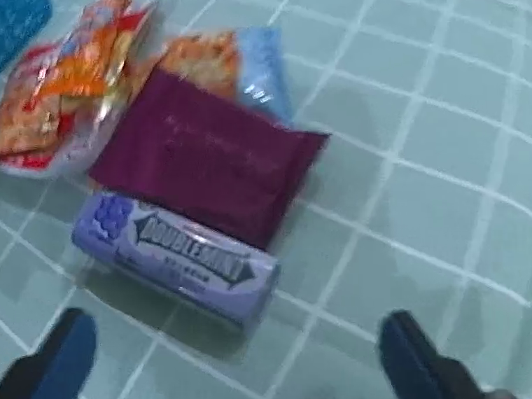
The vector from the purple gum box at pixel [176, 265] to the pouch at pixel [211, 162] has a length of 3.9 cm.
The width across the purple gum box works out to 2.6 cm.
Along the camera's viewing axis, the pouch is 15.1 cm out.
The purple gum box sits 13.7 cm from the camera.
